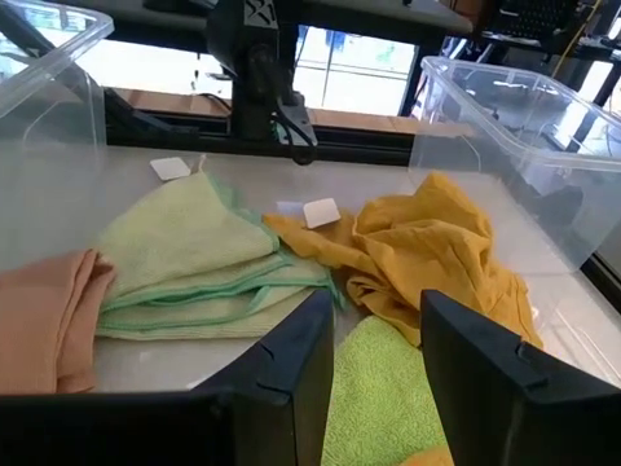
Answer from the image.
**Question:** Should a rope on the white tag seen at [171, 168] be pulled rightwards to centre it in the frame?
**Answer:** yes

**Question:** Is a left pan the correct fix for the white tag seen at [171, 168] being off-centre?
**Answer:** yes

